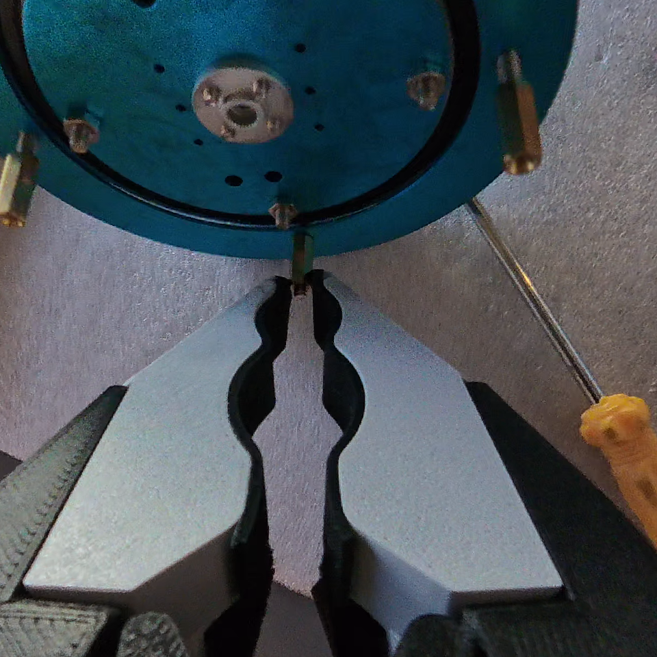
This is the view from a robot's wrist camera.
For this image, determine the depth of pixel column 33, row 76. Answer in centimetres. It's 9.8 cm away.
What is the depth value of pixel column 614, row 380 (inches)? 6.1 in.
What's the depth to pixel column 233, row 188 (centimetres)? Approximately 12.7 cm.
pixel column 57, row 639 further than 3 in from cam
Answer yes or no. No.
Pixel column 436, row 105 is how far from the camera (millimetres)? The depth is 105 mm.
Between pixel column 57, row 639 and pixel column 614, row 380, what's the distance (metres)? My estimate is 0.147 m.
